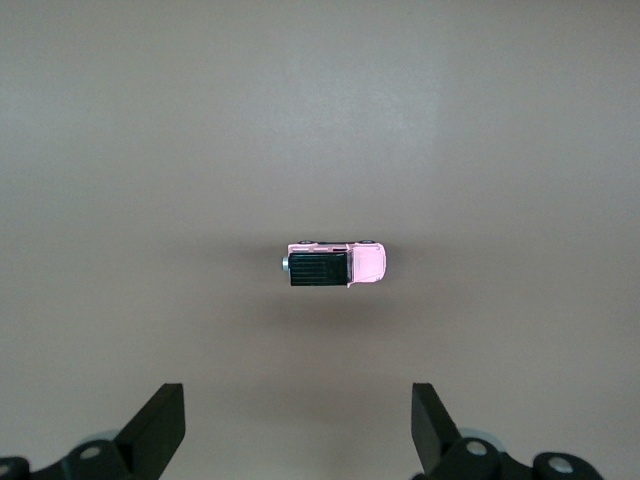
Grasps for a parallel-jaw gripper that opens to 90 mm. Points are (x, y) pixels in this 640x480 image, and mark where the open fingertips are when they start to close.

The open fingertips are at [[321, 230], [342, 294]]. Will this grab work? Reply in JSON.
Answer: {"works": true}

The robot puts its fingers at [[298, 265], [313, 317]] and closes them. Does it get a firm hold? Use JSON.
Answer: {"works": false, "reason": "finger_hits_object"}

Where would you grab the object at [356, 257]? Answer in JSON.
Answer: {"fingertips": [[334, 236], [335, 287]]}

